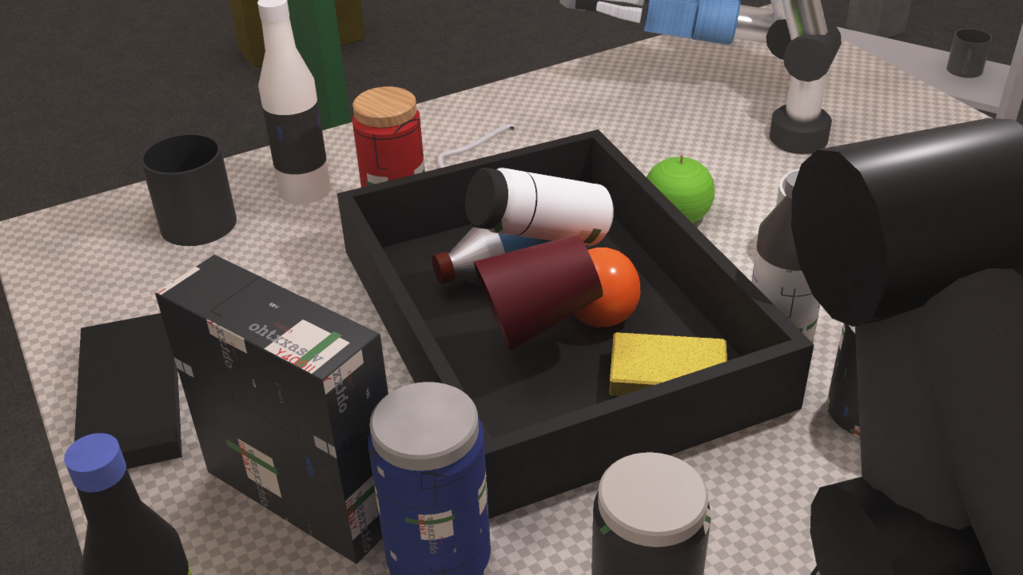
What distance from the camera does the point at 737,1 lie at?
4.215 feet

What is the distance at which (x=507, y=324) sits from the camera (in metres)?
0.92

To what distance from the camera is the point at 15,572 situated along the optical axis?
1.77 metres

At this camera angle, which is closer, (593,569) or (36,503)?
(593,569)

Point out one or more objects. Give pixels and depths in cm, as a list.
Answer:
- bottle (291, 111): 115.4 cm
- mug (190, 193): 112.9 cm

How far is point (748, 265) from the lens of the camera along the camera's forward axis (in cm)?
111.3

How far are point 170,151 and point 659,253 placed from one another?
544 mm

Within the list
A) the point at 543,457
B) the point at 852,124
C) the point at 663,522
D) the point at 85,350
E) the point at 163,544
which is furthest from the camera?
the point at 852,124

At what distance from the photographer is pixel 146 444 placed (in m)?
0.91

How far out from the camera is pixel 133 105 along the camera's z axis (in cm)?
304.5

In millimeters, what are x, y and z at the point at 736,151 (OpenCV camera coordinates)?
(270, -164, 1292)

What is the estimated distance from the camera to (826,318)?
104.4 cm

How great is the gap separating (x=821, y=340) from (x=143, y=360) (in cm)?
63.4

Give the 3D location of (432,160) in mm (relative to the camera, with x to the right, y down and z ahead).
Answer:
(-95, -152, 1294)

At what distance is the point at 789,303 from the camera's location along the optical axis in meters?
0.95

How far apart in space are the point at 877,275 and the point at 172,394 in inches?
24.80

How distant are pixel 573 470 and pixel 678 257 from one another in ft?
0.94

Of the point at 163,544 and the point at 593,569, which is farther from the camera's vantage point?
the point at 593,569
